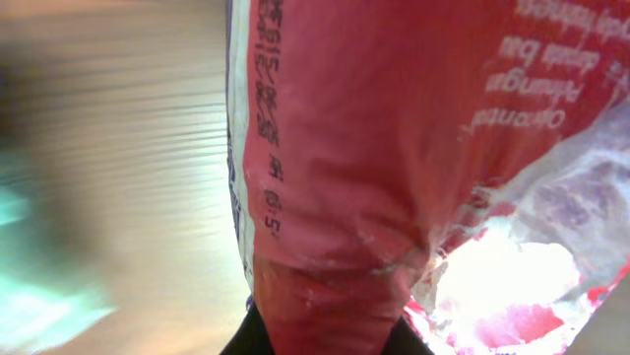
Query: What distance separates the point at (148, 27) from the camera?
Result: 0.114 m.
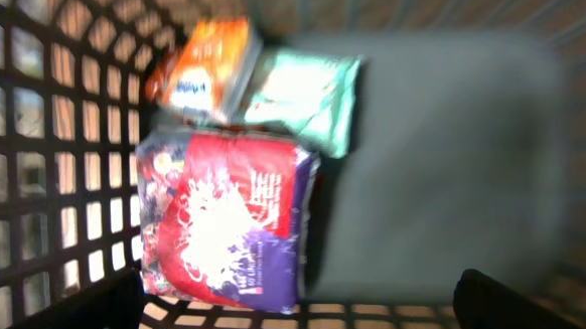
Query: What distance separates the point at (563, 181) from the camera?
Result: 0.258 m.
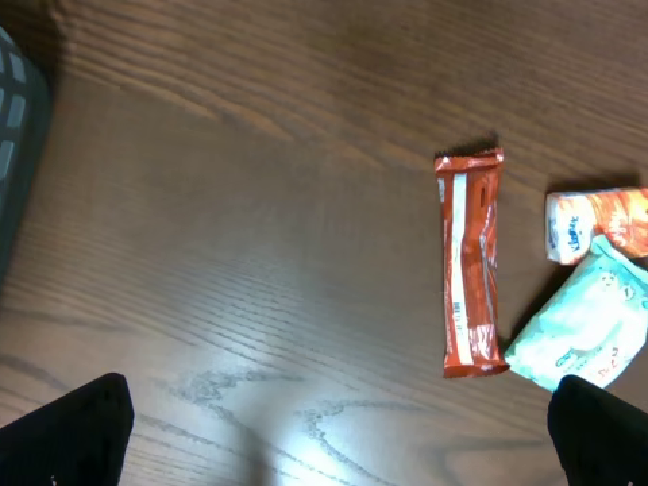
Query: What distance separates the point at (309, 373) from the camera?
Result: 0.364 m.
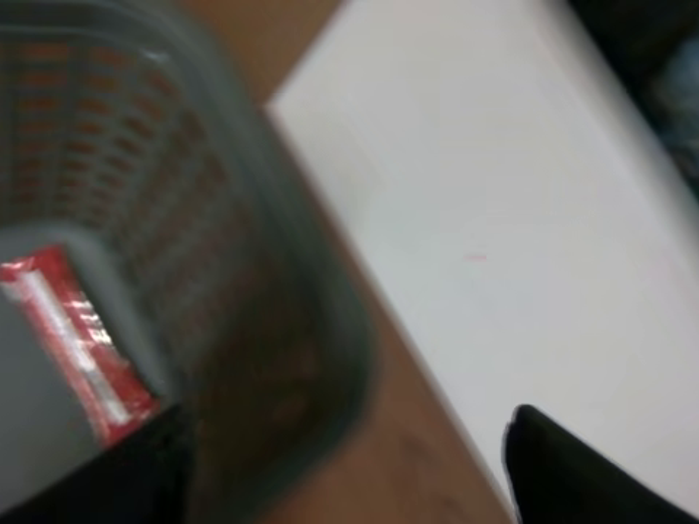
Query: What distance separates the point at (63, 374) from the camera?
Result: 0.390 m.
